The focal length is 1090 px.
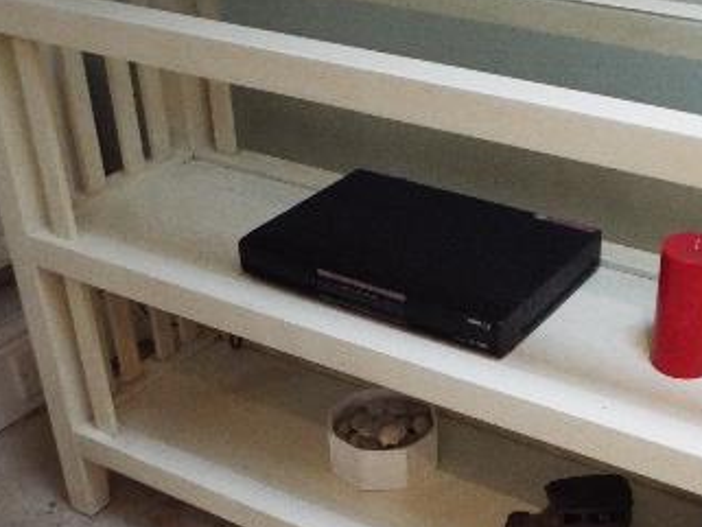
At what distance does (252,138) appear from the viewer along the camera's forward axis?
1.51m

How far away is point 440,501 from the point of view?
1272 millimetres

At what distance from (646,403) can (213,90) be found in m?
0.75

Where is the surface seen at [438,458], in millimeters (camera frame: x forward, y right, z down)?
(1338, 109, 242)

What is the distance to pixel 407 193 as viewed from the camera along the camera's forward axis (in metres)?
1.26

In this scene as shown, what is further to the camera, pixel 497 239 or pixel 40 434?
pixel 40 434

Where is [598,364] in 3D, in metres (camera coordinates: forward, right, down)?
(1.02, 0.24, 0.10)

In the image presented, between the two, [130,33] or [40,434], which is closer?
[130,33]

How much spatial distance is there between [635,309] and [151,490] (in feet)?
2.53

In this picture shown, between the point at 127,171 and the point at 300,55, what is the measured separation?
520 mm

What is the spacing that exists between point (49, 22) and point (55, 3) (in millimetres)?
20

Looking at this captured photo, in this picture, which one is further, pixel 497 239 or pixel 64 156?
pixel 64 156

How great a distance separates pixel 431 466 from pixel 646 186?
43cm

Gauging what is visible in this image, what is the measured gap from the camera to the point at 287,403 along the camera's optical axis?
4.83ft

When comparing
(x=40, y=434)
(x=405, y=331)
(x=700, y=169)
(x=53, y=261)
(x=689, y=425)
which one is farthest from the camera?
(x=40, y=434)

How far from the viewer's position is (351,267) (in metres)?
1.12

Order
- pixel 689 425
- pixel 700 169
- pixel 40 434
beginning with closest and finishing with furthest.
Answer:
pixel 700 169
pixel 689 425
pixel 40 434

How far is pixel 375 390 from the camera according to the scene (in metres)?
1.41

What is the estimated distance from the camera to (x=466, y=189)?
136 cm

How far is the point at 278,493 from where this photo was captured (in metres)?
1.31

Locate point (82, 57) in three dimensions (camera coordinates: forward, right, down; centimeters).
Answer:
(143, -33, -25)

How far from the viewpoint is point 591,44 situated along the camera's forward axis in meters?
1.09

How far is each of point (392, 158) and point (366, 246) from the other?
0.27 m
